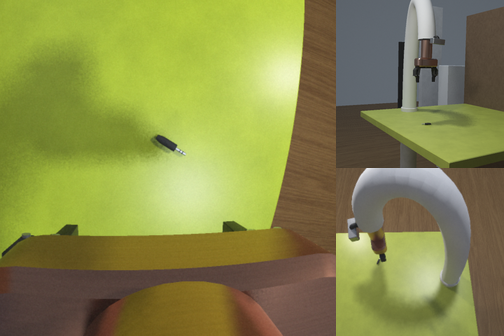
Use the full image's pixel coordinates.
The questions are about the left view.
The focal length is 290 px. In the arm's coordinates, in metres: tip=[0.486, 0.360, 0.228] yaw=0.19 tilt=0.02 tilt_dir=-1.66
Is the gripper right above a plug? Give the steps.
Plug: at (169, 144)
Where the gripper would land: (142, 184)
Error right in the picture ≈ 0.030 m
Error up in the picture ≈ 0.047 m
Picture right, in the arm's axes = (cos(yaw), sin(yaw)) = (cos(0.19), sin(0.19)) = (0.982, 0.189)
Picture up, in the arm's axes = (-sin(yaw), cos(yaw)) = (-0.189, 0.982)
Move = error right × picture right + error up × picture up = 0.030 × (0.982, 0.189) + 0.047 × (-0.189, 0.982) = (0.021, 0.052) m
New position = tip + move = (0.486, 0.360) + (0.021, 0.052) = (0.507, 0.412) m
Length of the move = √(0.021² + 0.052²) = 0.056 m
Lined up (within 0.02 m)? 0.056 ≥ 0.02, so no
